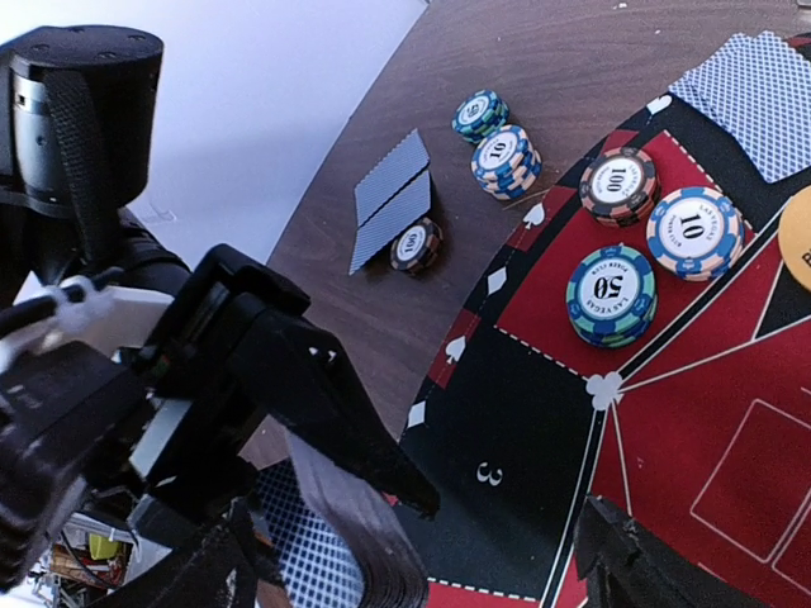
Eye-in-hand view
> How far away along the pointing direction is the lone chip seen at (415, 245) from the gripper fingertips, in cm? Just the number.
20.9
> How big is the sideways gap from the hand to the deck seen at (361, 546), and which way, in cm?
left: 1.4
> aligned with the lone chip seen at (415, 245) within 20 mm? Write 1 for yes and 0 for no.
1
